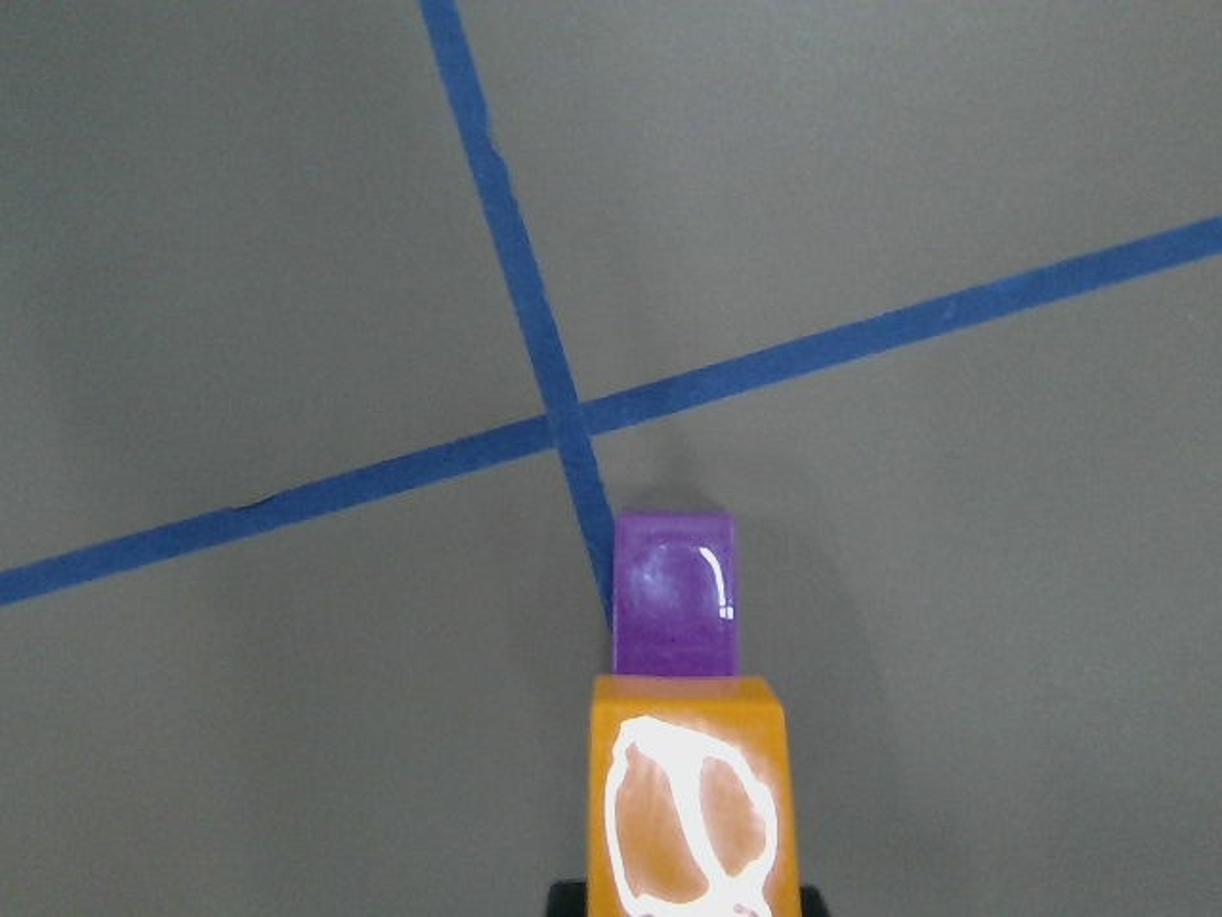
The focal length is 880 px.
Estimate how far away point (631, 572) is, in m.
0.223
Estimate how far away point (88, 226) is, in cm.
26.0
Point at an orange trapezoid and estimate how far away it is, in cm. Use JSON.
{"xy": [692, 805], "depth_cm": 15.2}
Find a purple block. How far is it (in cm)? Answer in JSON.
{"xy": [673, 591], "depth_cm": 22.1}
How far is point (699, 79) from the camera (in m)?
0.246
